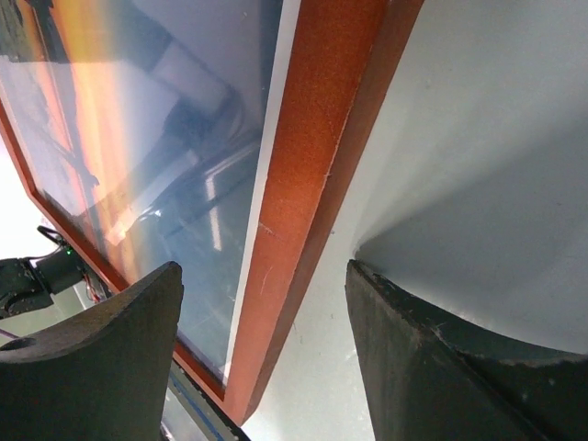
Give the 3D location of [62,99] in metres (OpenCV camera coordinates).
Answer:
(-0.158, -0.082, 0.257)

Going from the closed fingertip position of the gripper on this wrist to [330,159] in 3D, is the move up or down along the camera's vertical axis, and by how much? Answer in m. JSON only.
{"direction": "up", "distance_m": 0.036}

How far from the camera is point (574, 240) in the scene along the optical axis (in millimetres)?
92

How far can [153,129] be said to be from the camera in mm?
189

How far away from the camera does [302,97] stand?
0.114 metres

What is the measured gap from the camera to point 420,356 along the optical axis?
8.0cm

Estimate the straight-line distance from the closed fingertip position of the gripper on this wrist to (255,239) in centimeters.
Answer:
2.0

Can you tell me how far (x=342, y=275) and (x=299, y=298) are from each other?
33 millimetres

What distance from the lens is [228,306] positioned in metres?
0.219

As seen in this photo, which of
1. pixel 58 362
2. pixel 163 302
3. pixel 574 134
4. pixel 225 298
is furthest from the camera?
pixel 225 298

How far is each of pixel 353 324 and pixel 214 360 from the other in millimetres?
173

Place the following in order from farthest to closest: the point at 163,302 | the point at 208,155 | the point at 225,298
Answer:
the point at 225,298 → the point at 208,155 → the point at 163,302

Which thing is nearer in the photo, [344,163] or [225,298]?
[344,163]

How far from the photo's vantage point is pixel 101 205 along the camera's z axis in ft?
0.987

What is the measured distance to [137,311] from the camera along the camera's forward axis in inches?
3.69

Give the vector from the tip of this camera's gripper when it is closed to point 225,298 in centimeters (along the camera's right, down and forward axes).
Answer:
(-2.6, 2.5, 6.7)

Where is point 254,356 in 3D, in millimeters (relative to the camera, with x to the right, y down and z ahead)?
(-23, 78, 225)

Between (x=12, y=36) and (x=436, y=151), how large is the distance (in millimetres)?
304

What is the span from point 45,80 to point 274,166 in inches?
8.71

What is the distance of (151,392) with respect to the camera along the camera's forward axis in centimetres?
10.4

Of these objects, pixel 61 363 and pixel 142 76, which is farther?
pixel 142 76

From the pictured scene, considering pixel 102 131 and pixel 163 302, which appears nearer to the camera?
pixel 163 302

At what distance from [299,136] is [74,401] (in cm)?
9.0

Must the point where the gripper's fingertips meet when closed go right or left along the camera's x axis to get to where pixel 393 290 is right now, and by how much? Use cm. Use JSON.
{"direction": "right", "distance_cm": 3.9}

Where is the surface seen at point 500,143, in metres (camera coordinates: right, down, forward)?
(0.047, -0.018, 0.094)

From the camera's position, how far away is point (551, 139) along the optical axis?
3.40 inches

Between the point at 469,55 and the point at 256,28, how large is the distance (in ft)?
0.197
